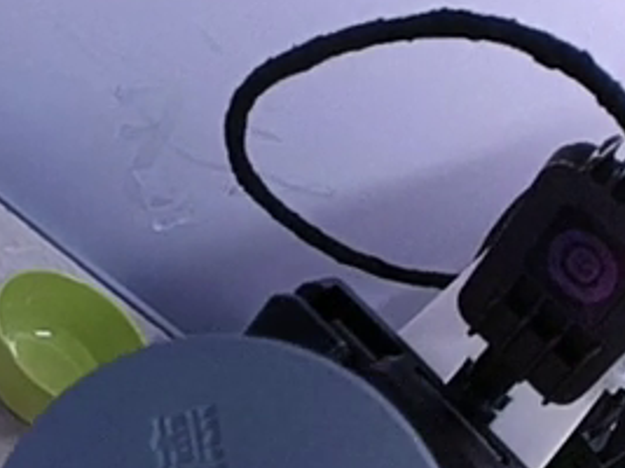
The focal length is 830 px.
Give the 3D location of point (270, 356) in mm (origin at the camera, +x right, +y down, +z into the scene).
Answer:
(-4, 13, 86)

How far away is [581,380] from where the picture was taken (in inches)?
6.32

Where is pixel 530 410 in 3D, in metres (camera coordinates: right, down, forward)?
(0.054, 0.042, 0.196)

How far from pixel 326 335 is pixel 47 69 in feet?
1.791

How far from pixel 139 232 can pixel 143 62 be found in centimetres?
15.0

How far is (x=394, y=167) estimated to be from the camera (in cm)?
66.1

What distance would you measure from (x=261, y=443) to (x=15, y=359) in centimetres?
38.7

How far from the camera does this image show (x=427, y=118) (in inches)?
25.33

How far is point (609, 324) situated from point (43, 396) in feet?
1.175

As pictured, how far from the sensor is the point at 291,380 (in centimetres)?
8.6

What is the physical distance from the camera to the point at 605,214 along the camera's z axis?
145mm

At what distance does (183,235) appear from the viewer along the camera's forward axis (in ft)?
2.306

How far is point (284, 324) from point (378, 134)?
1.570 feet

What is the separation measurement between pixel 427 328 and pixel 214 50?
47.5cm

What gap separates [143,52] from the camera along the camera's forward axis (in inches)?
25.44

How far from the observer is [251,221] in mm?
692

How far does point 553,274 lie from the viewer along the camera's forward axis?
0.515 feet

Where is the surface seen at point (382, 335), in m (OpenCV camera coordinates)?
(0.018, 0.025, 0.206)
